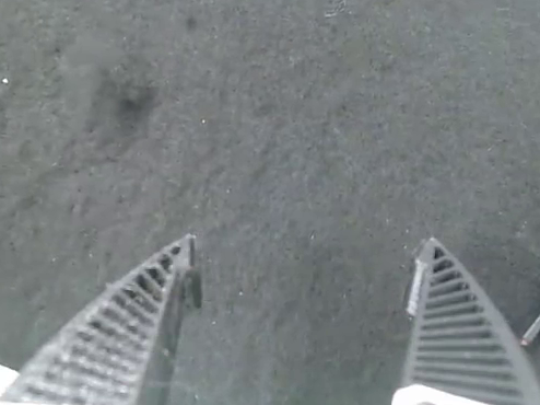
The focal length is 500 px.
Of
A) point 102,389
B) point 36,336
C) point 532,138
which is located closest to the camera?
point 102,389

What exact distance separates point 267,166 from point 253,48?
0.171 feet

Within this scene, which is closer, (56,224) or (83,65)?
(56,224)

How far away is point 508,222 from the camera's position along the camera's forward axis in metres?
0.177

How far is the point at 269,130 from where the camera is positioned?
189mm

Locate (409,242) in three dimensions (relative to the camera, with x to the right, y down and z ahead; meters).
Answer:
(0.048, 0.014, 0.175)

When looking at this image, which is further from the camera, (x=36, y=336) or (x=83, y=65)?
(x=83, y=65)

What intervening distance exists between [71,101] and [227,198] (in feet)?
0.249

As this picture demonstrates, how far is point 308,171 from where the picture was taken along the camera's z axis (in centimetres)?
18.4

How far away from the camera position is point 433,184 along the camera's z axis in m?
0.182

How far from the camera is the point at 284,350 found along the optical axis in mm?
164

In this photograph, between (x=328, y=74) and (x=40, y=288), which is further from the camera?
(x=328, y=74)

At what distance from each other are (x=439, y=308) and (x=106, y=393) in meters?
0.067

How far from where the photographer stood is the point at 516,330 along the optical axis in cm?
16.7

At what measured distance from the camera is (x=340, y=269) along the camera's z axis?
0.565ft

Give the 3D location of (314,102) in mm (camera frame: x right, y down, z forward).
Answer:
(17, -39, 193)

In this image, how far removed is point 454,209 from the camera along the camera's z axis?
179 mm

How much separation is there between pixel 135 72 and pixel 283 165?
0.238ft

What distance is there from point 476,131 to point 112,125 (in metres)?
0.138

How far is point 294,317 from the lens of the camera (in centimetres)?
16.7

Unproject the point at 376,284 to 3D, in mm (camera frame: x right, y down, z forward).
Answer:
(36, 27, 171)

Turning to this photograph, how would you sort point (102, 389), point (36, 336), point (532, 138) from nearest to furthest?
point (102, 389)
point (36, 336)
point (532, 138)

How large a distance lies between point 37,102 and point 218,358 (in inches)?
4.81
